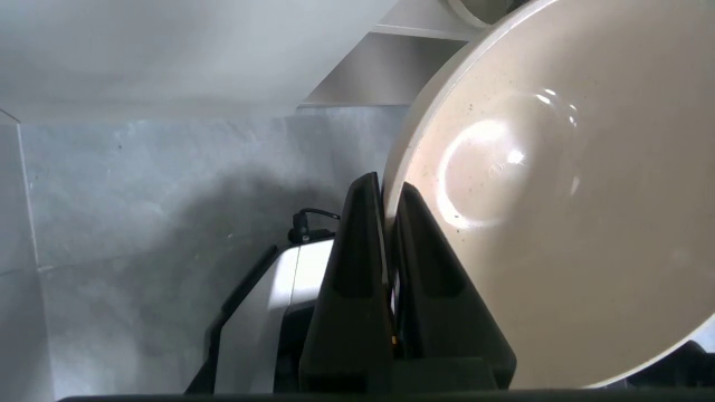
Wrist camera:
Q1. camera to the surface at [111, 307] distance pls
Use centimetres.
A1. 64.3

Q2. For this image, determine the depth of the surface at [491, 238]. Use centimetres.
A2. 17.7

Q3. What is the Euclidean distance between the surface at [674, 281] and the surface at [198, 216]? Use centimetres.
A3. 69.7

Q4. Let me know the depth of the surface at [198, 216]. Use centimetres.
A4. 69.3

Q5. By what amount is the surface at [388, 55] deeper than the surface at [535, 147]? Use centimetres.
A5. 56.9

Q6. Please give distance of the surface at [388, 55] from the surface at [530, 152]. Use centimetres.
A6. 63.4

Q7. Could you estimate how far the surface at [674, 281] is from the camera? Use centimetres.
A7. 14.8

